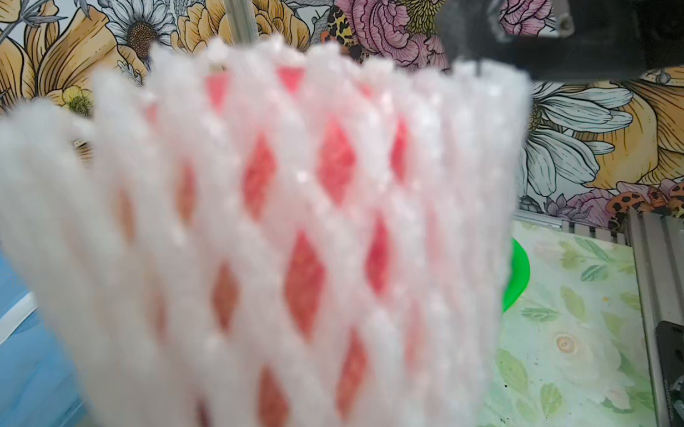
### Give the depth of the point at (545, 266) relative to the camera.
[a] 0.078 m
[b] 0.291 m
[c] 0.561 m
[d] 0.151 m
c

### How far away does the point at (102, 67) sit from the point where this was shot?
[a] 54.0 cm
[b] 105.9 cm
a

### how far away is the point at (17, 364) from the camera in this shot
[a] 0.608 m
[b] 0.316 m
b

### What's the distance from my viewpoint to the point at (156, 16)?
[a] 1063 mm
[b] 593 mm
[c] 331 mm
b

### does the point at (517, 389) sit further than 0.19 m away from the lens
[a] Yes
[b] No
a

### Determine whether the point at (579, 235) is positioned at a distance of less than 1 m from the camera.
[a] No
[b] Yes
b

